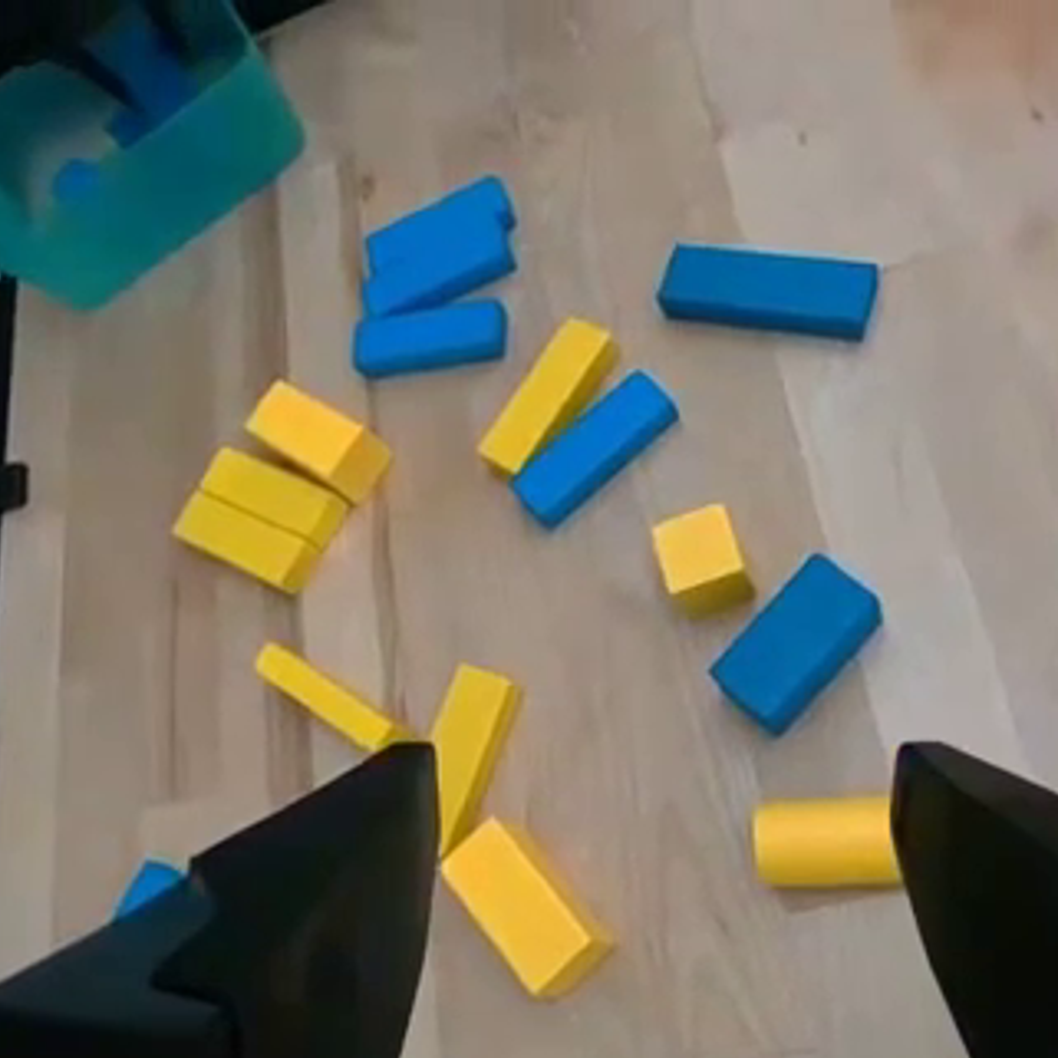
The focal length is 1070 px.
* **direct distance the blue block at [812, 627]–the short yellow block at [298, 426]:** 25.5 cm.
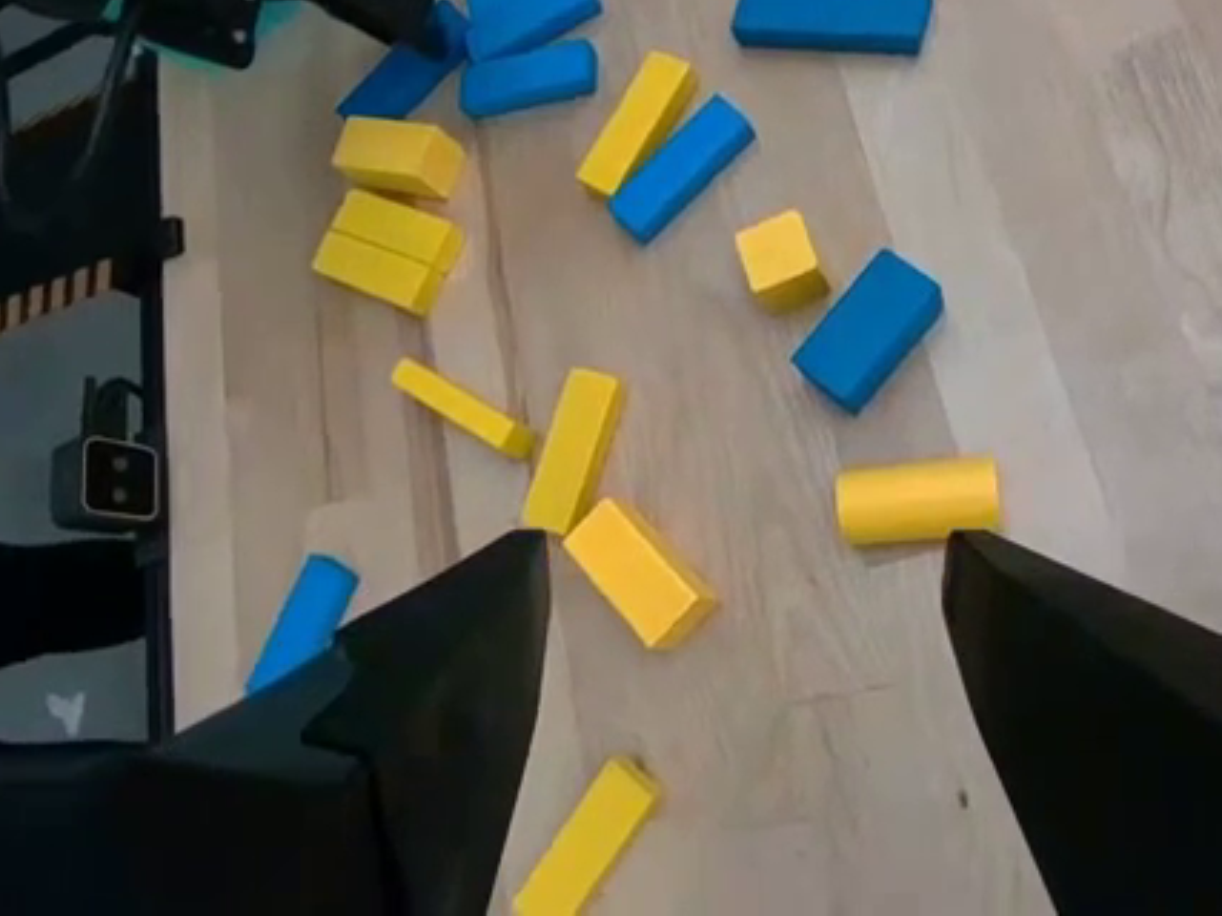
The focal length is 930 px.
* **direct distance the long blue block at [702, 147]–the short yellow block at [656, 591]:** 20.6 cm.
